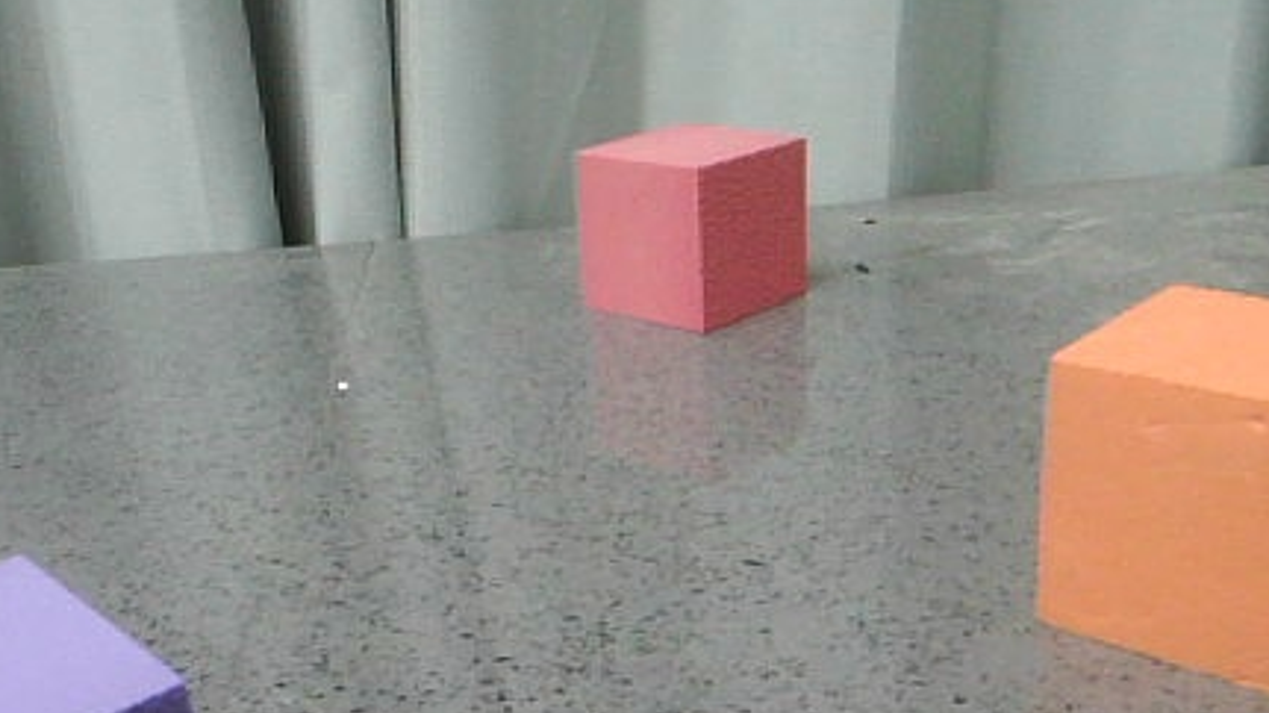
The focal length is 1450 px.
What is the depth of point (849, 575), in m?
0.348
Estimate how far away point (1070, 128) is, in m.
0.702
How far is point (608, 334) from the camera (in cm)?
52.8
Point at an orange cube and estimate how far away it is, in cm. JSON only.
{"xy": [1238, 440], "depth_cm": 27.5}
